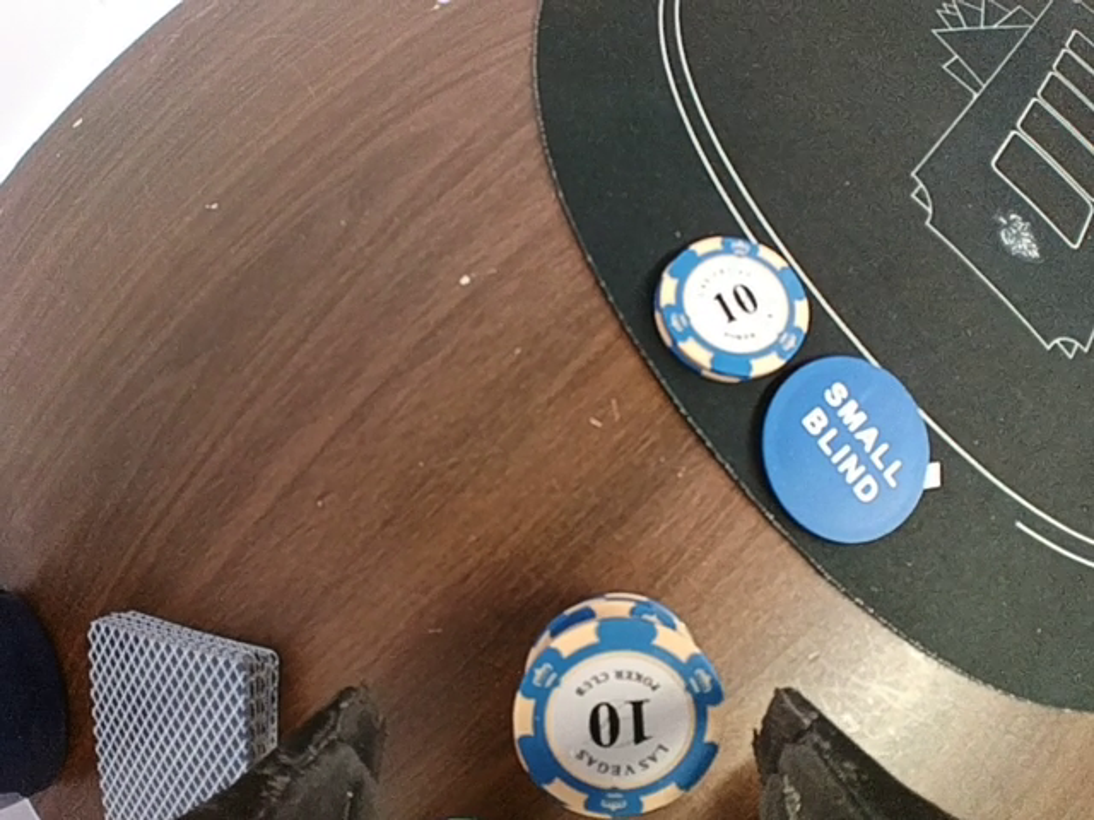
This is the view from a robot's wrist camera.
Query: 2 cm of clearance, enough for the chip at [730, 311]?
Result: nope
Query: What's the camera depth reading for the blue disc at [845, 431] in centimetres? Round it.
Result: approx. 14 cm
